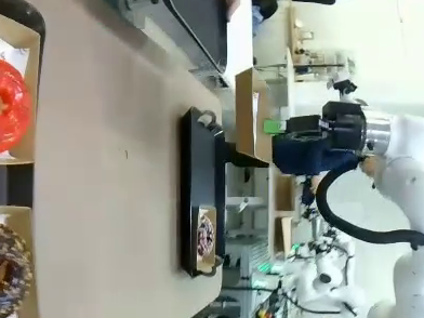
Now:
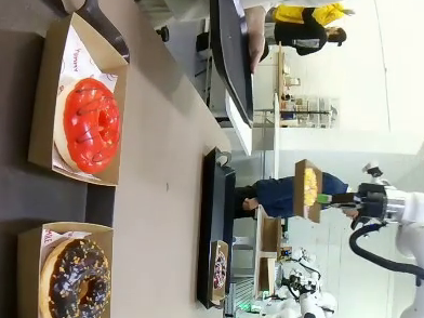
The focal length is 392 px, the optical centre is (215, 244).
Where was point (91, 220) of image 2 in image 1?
[12, 201]
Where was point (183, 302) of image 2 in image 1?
[164, 272]
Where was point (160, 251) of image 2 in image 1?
[124, 222]
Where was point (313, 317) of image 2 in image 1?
[328, 278]
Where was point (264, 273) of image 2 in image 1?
[280, 233]
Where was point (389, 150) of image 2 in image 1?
[408, 101]
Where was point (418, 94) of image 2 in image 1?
out of view
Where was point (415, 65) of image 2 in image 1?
out of view
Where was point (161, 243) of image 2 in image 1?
[125, 214]
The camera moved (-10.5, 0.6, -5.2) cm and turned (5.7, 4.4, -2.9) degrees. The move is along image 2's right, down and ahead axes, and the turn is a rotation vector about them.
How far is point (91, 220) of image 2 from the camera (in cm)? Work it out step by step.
Match in image 1: (12, 201)
Lens distortion: too large to triangulate
Depth by eye ≈ 41.7 cm
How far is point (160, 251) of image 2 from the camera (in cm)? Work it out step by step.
Match in image 1: (124, 222)
Lens distortion: small
Without the rotation = (124, 222) rotated by (-5.7, -4.4, 2.9) degrees = (92, 256)
Disparity in x = 92 − 160 = -68 px
Pixels from centre = 92 − 215 = -123 px
Depth = (focal length × move right − pixels from centre × move ahead) ÷ disparity = (392 × (-10.5) − (-123) × (-5.2)) ÷ (-68) = (-4116 − 639.6) ÷ (-68) = -4755.6 ÷ (-68) = 69.9 cm
